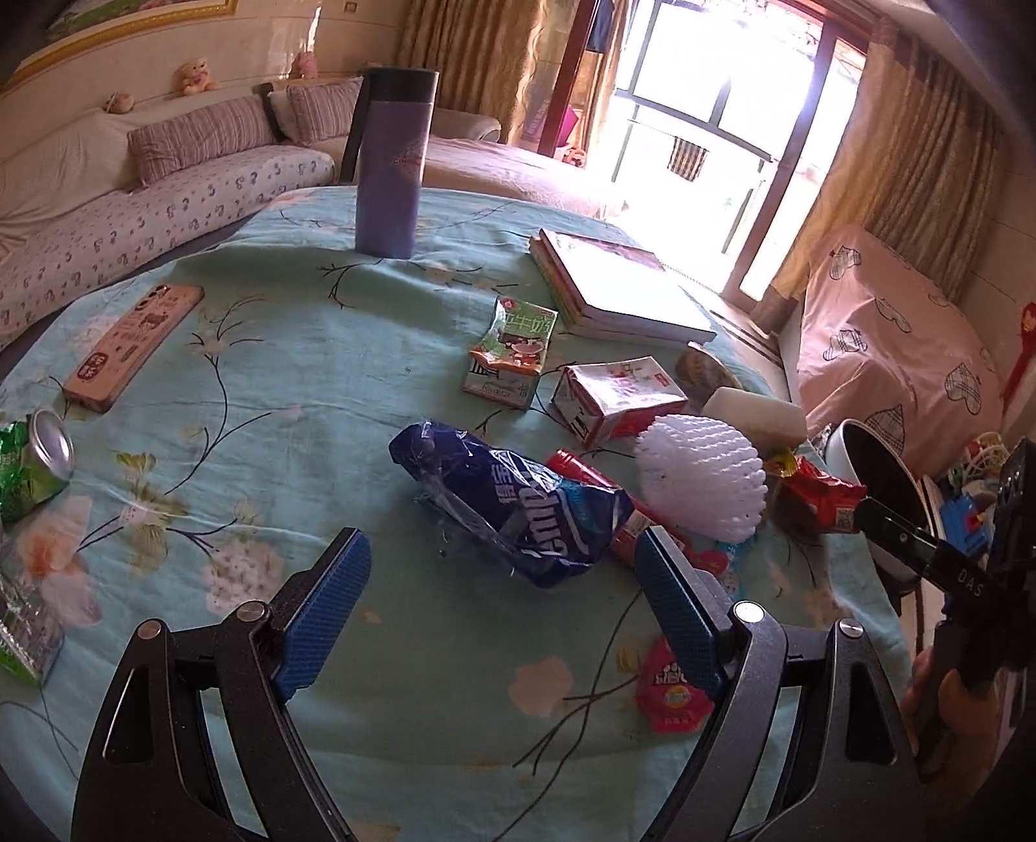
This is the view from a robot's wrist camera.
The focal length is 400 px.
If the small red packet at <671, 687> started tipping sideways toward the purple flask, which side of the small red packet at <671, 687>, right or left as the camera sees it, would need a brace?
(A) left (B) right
(A) left
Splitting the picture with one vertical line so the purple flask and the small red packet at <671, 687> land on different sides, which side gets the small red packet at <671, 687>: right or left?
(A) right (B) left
(A) right
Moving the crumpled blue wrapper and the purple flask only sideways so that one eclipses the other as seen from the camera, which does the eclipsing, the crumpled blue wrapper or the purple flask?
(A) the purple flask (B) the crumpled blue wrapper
(B) the crumpled blue wrapper
